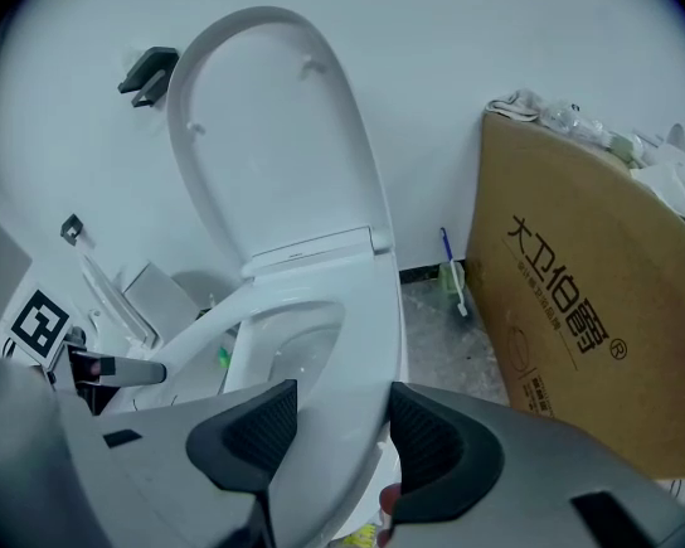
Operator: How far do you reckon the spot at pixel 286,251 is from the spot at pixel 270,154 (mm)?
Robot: ~204 mm
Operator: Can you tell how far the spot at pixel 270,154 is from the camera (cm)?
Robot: ~32.3 cm
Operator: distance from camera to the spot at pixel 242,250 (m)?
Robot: ~0.447 m
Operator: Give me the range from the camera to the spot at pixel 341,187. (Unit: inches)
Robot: ~13.8 in
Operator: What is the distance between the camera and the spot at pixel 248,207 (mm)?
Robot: ~387 mm
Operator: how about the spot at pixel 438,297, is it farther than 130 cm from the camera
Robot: no
